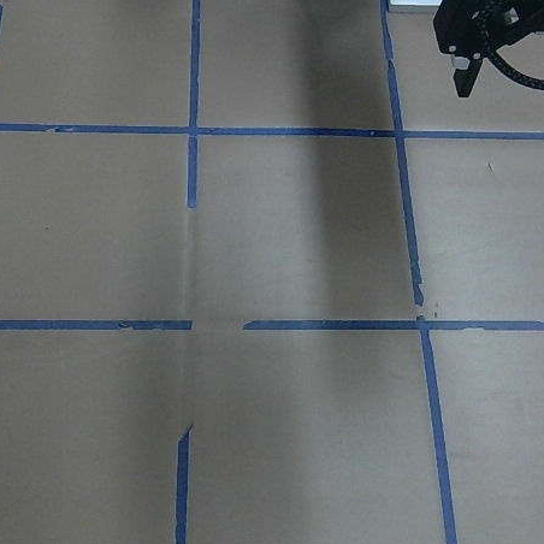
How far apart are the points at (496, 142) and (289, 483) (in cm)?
46.2
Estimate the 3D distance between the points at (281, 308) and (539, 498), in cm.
30.3
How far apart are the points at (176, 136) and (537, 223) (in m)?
0.416
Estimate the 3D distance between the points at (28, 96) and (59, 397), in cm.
36.8
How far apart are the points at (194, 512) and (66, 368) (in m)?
0.187
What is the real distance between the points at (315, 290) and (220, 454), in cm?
19.3
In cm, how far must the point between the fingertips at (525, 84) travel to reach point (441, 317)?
33.7
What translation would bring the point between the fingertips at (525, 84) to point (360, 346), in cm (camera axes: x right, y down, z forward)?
-8.6, 22.9, 25.1
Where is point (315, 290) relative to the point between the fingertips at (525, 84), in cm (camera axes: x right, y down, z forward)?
-13.0, 17.6, 27.6
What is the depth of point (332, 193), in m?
0.940
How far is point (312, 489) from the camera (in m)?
0.774
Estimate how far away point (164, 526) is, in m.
0.751
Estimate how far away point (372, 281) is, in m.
0.884
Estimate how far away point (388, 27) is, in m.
1.056
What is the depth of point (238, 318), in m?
0.860
